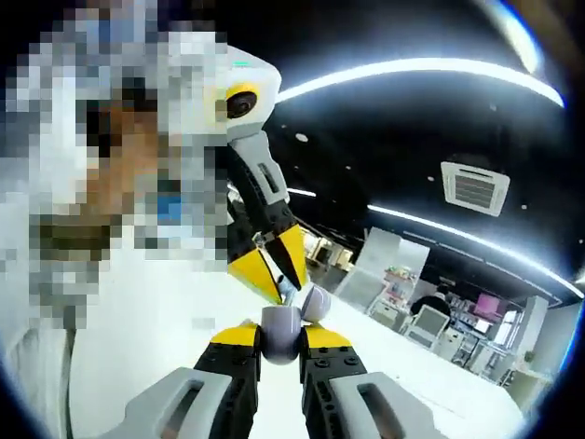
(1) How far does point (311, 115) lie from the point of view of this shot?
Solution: Roughly 102.8 in from the viewpoint.
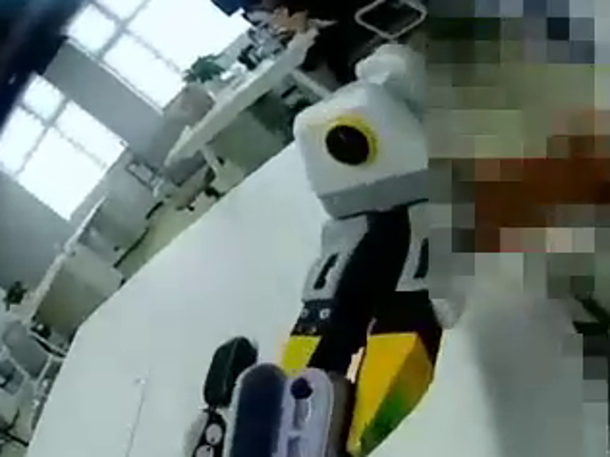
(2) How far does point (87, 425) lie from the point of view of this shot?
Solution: Roughly 25.1 in from the viewpoint.
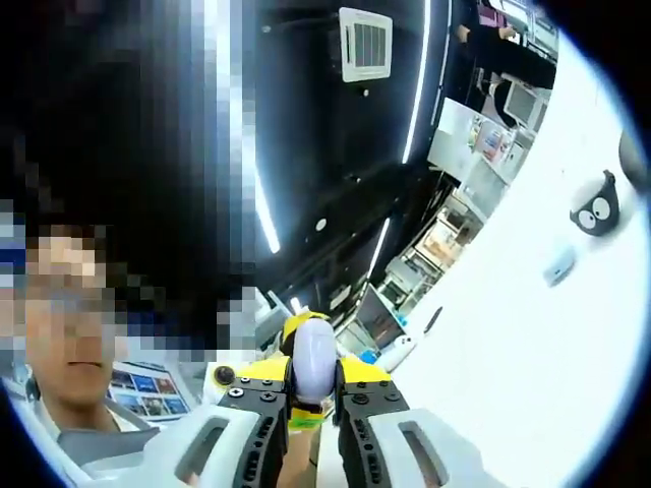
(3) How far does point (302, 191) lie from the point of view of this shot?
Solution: Roughly 109.1 in from the viewpoint.
